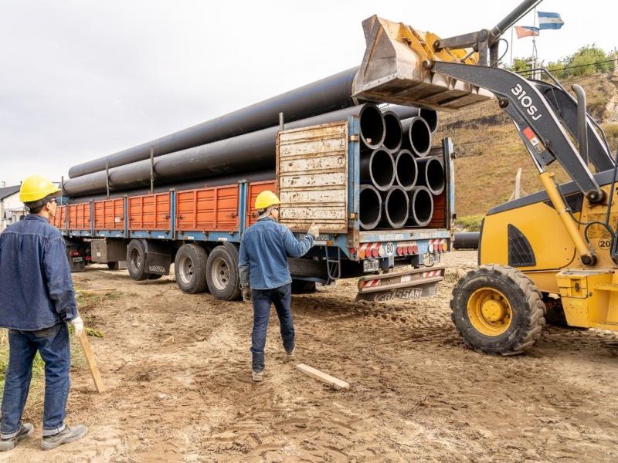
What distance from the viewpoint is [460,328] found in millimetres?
5113

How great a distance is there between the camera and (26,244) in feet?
9.93

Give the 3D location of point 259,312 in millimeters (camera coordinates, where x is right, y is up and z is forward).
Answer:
(-478, -775, 4430)

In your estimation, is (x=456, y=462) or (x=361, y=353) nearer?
(x=456, y=462)

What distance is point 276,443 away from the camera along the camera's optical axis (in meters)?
3.01

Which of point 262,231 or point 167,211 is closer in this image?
point 262,231

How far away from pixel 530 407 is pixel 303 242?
2362 mm

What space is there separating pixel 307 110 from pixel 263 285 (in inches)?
166

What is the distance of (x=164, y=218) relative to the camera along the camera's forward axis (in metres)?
10.1

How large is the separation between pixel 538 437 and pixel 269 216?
290 centimetres

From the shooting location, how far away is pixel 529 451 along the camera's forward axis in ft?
9.36

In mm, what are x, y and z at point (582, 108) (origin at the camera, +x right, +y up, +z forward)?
(2812, 1269, 4754)

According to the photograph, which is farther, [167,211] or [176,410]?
[167,211]

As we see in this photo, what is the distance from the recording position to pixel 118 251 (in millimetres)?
12852

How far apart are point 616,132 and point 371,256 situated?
78.6 ft

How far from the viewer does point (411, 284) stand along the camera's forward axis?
262 inches

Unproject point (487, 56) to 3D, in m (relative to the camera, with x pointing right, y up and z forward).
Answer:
(2.05, 2.01, 5.30)

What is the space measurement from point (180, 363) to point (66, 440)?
5.90 feet

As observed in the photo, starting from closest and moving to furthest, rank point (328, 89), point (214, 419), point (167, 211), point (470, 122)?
point (214, 419) < point (328, 89) < point (167, 211) < point (470, 122)

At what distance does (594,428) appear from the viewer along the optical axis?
124 inches

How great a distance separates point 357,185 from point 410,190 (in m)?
1.36

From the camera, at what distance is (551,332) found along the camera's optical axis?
5801mm

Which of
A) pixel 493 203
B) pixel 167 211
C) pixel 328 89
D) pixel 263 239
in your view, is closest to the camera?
pixel 263 239
